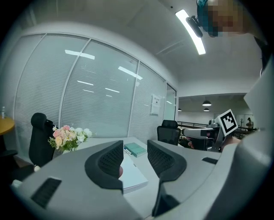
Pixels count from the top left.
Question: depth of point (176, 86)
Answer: 2.535 metres.

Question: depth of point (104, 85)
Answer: 0.948 metres.

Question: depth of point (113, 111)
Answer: 1.050 metres.

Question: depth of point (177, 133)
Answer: 1.270 metres.

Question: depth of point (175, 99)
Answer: 2.566 metres.

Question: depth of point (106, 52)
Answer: 0.897 metres.

